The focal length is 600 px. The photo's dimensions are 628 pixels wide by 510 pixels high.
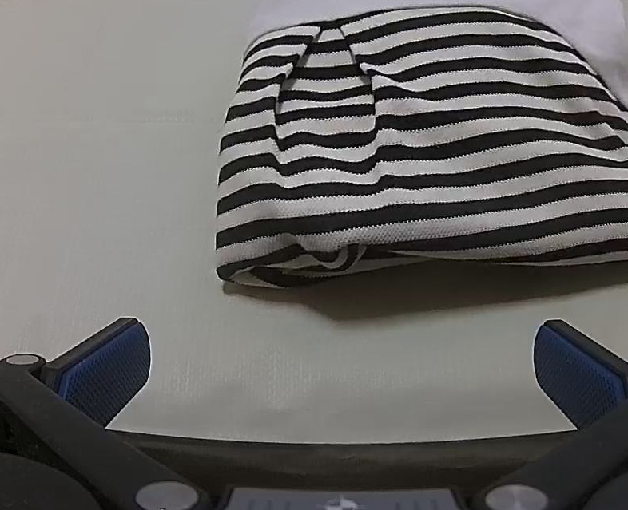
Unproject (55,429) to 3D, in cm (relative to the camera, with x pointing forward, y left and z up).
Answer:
(7.6, 3.6, -2.5)

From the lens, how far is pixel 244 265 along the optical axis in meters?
0.272

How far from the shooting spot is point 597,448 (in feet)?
0.226

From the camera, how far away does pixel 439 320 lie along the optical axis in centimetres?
28.7

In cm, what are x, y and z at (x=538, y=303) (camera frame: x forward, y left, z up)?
(29.0, -11.4, -2.7)

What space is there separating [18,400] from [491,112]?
0.249 meters

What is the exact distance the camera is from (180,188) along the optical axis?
0.330 meters

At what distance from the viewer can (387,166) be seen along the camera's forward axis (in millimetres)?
255

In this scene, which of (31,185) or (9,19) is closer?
(31,185)

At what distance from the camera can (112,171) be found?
335 mm

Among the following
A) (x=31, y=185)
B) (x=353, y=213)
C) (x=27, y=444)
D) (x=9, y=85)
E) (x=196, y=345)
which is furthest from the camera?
(x=9, y=85)

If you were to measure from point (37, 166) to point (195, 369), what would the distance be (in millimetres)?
169

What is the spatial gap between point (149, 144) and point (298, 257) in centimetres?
14.2

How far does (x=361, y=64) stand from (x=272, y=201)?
8.7cm

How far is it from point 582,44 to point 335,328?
21.7 cm

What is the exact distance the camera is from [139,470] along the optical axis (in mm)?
69

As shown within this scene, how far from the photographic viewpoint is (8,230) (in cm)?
31.1

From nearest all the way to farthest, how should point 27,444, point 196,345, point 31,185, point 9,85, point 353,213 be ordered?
point 27,444 < point 353,213 < point 196,345 < point 31,185 < point 9,85

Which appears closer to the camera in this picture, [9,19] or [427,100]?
[427,100]

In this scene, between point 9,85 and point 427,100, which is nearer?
point 427,100

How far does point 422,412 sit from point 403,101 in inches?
5.62

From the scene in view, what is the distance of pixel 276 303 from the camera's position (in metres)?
0.292

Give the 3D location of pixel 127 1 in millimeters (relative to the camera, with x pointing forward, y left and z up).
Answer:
(428, 152, 198)
